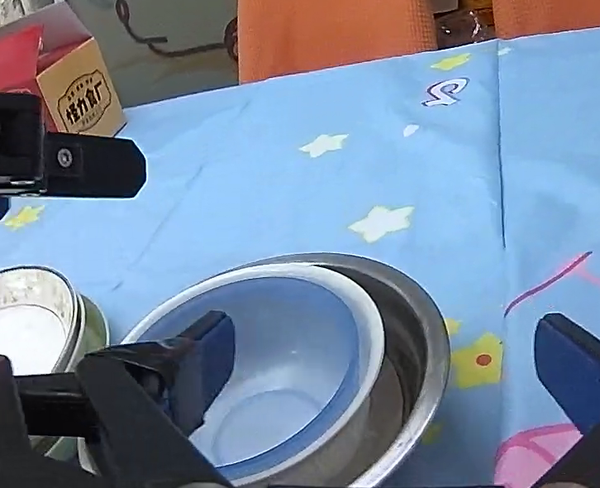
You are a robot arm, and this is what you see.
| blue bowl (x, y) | x=289, y=374 |
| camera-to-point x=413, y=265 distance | 32.0 cm |
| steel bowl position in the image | x=412, y=340 |
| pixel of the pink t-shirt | not in the image |
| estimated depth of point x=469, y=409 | 23.3 cm |
